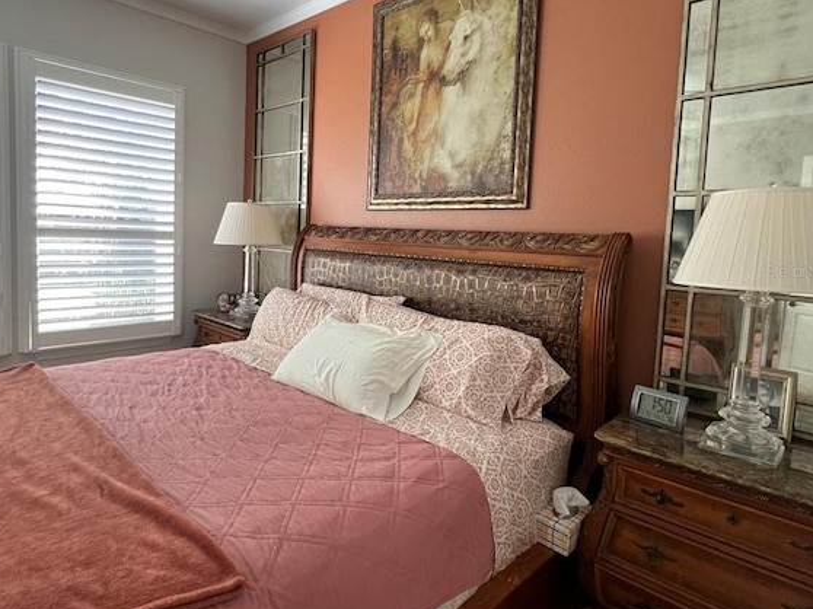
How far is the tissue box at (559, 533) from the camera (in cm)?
168.7
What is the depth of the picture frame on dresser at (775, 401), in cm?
152.1
